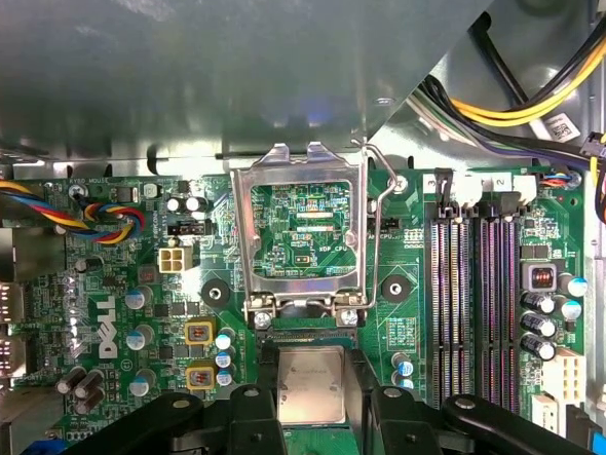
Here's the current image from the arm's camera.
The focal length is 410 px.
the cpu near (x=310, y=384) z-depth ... 16 centimeters
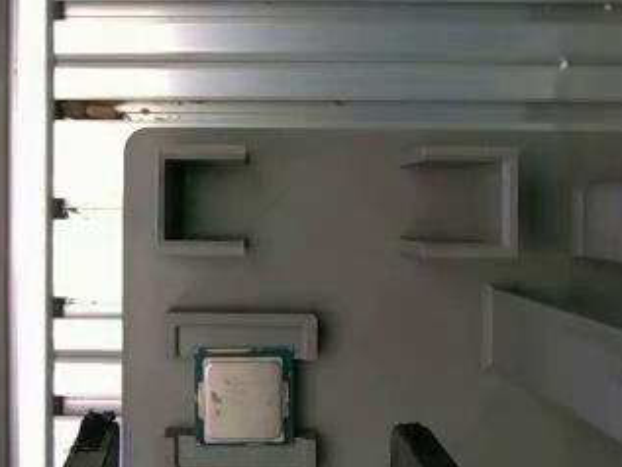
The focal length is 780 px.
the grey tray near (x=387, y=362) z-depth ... 31 centimeters
